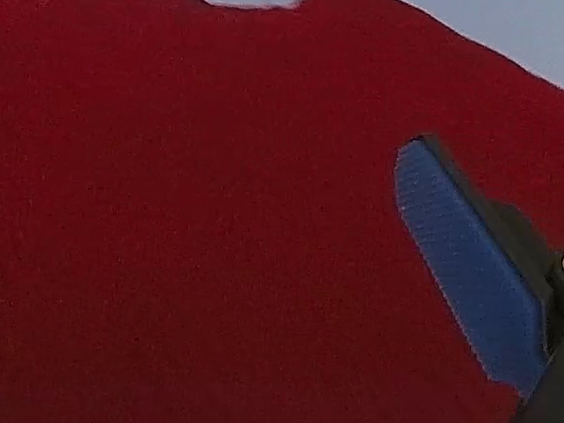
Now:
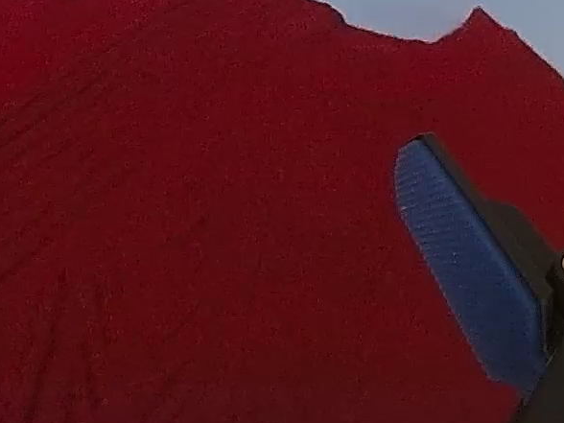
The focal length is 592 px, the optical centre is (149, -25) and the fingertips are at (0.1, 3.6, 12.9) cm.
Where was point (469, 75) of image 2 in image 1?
[336, 28]
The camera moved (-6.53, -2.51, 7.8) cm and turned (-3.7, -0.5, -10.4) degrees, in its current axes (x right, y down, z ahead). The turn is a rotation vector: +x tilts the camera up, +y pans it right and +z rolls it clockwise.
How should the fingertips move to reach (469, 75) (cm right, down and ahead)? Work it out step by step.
Same point in image 1: (336, 28)
Lens distortion: too large to triangulate
Depth ≈ 28.0 cm
Right of the camera ≈ 17.1 cm
Down from the camera ≈ 5.3 cm
Offset = (right, down, depth) - fingertips = (17.1, 5.3, 28.0) - (0.1, 3.6, 12.9) = (17.0, 1.7, 15.1) cm
Is that point where the fingertips would close? no
